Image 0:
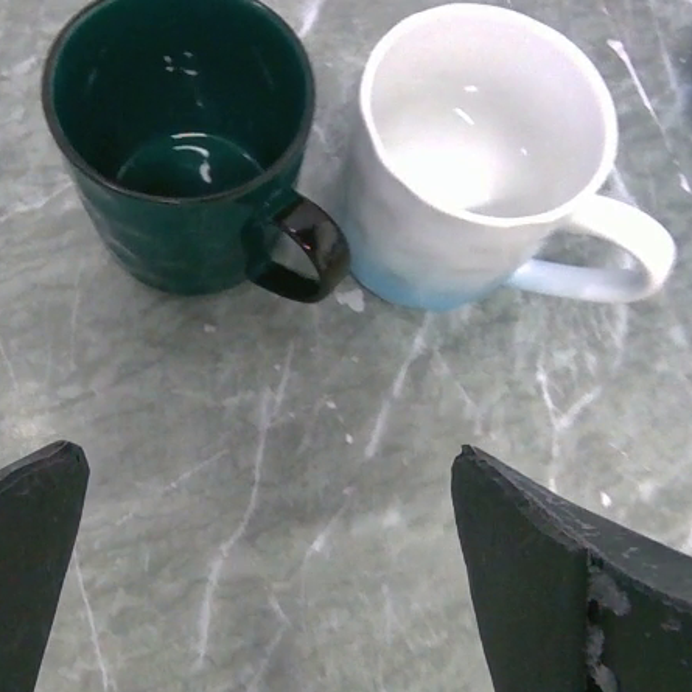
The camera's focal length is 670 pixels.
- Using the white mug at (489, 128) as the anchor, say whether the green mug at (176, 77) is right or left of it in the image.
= left
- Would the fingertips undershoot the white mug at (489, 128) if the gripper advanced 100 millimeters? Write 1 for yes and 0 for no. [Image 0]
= 1
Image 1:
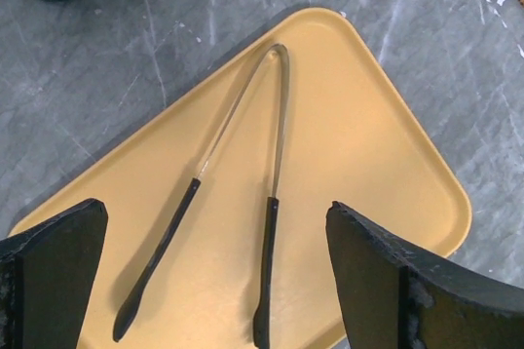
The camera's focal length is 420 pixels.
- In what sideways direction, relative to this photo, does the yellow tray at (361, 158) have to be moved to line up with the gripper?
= left
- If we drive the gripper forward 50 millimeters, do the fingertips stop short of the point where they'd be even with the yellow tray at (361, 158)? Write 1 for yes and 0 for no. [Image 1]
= 1
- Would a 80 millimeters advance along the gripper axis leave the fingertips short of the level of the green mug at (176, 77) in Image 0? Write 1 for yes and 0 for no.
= 1
